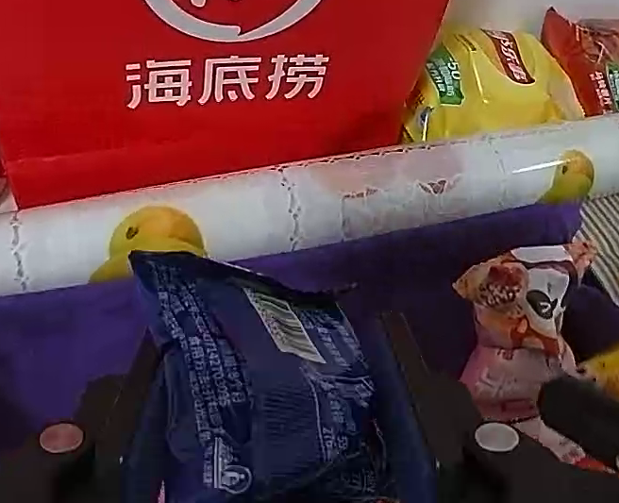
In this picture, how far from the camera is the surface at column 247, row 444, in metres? 0.095
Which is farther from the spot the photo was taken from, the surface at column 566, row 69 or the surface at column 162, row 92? surface at column 566, row 69
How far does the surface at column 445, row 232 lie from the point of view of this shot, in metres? 0.298
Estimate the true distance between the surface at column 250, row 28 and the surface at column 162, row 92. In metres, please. 0.051
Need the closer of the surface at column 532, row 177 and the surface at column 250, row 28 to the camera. surface at column 250, row 28
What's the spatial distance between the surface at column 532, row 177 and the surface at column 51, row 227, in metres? 0.254
